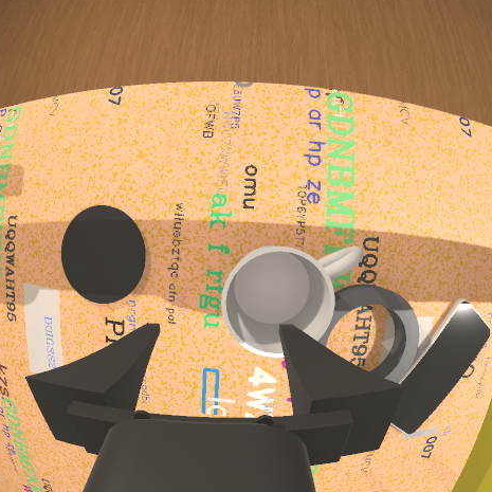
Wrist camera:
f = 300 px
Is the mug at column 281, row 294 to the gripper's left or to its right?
My answer: right.

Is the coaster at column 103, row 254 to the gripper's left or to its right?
My answer: left.

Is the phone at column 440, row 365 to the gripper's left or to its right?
My answer: right.

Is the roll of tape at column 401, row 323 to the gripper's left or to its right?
My answer: right.

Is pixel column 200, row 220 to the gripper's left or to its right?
My answer: left.

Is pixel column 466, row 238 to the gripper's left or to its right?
My answer: right.

